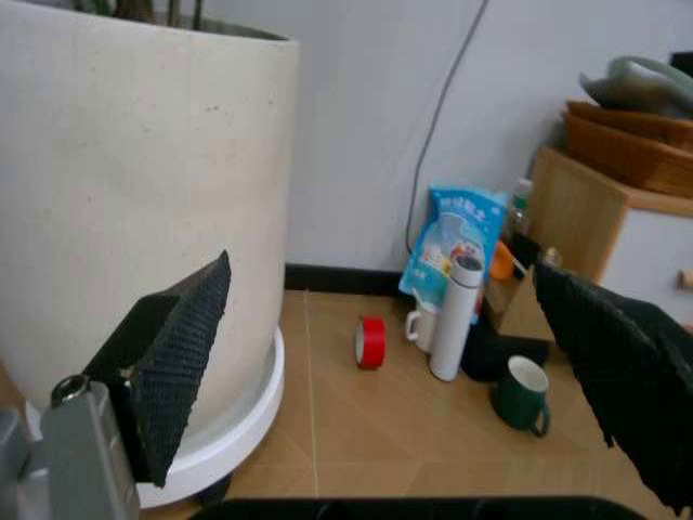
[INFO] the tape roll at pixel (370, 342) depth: 737 mm
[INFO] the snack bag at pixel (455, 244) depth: 824 mm
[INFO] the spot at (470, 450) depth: 664 mm
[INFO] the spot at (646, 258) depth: 696 mm
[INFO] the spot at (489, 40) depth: 815 mm
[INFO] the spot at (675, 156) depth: 638 mm
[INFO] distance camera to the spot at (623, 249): 687 mm
